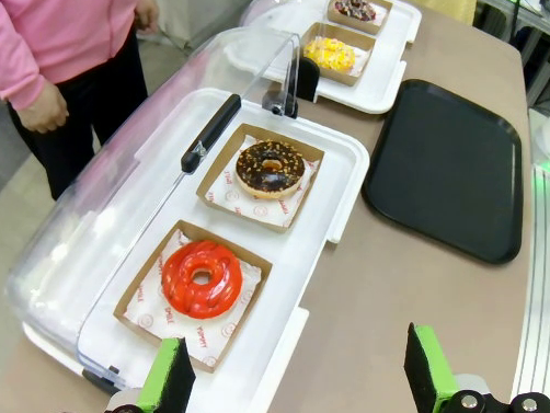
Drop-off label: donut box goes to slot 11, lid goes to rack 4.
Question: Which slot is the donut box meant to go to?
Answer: Slot 11

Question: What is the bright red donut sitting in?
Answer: A paper-lined brown cardboard box

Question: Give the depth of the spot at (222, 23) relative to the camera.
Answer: roughly 2148 mm

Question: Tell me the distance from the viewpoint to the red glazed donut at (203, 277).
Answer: roughly 444 mm

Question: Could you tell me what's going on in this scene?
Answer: Donuts in small cardboard boxes are set out on white trays with clear covers, on a brownish table. An empty black tray lies nearby, and someone in a pink top stands on the far side. Two gripper fingers with green edges reach in from the bottom of the picture.

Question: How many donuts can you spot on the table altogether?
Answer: There are four donuts in view.

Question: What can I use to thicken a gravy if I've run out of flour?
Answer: Cornstarch mixed with cold water

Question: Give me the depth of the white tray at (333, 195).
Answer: roughly 548 mm

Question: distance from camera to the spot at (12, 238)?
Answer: roughly 1437 mm

